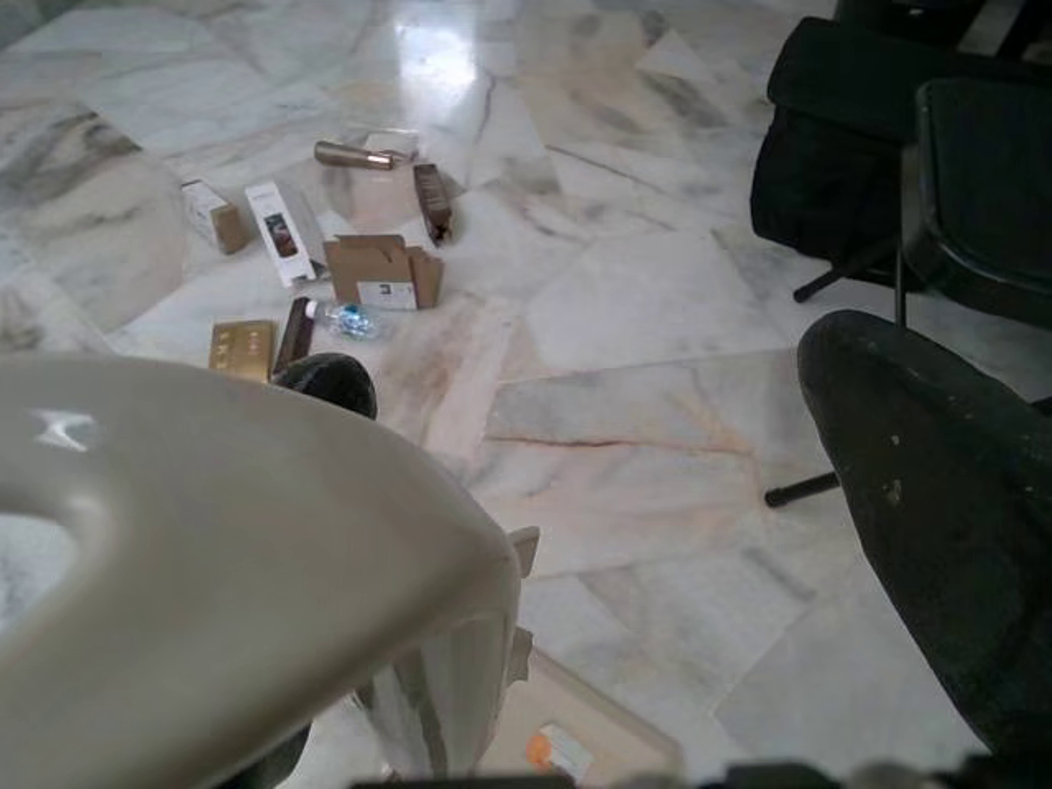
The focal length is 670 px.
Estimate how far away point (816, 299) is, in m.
1.072
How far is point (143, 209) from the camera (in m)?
1.205
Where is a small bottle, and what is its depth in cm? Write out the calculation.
Pixel: (346, 319)
Edge pixels: (305, 309), (378, 327)
Size in pixels = √((378 − 305)² + (327 − 309)²) = 75 px
Physical size ≈ 11.7 cm
Depth = focal length × physical size / size in pixels = 670 × 11.7 / 75 = 104.5 cm
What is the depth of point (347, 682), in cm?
5.8
